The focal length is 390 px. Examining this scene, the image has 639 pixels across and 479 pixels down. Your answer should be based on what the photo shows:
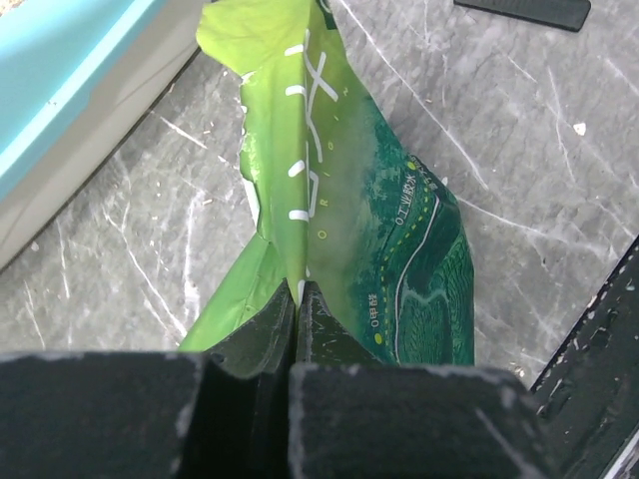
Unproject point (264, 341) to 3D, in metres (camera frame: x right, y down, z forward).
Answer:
(-0.012, 0.022, 0.087)

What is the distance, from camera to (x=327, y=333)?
0.092 m

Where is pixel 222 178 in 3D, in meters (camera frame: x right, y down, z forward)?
(-0.087, -0.058, 0.354)

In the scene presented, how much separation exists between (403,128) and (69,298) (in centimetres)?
34.8

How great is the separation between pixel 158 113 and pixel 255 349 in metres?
0.361

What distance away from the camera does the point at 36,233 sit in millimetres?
385

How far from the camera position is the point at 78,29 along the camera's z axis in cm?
27.2

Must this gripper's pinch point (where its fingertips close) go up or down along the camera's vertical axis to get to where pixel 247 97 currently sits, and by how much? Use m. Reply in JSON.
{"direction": "up", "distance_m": 0.073}

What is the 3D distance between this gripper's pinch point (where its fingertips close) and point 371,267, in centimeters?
4.0

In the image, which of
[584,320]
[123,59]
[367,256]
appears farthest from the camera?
[123,59]

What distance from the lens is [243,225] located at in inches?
13.51

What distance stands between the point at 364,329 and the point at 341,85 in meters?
0.108

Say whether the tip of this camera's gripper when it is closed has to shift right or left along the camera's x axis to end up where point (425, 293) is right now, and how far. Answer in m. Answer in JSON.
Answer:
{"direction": "right", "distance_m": 0.062}

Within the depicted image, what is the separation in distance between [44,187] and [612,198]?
0.460m

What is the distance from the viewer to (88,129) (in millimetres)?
328

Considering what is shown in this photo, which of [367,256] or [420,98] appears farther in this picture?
[420,98]

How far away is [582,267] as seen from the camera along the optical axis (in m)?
0.280

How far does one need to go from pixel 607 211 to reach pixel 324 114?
0.795 ft

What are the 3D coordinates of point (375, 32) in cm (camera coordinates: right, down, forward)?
(5.1, -18.4, 34.0)

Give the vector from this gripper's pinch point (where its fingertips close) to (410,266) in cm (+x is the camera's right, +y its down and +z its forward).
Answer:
(5.2, -0.5, 4.5)

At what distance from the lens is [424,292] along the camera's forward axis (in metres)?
0.203

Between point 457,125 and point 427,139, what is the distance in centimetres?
2.6

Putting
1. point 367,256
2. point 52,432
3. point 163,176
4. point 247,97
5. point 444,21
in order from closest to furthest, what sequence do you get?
point 52,432 < point 247,97 < point 367,256 < point 444,21 < point 163,176

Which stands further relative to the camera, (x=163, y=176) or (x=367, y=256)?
(x=163, y=176)

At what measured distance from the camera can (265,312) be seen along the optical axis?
4.19 inches

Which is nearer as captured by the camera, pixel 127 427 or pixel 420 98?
pixel 127 427

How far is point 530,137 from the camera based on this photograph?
300mm
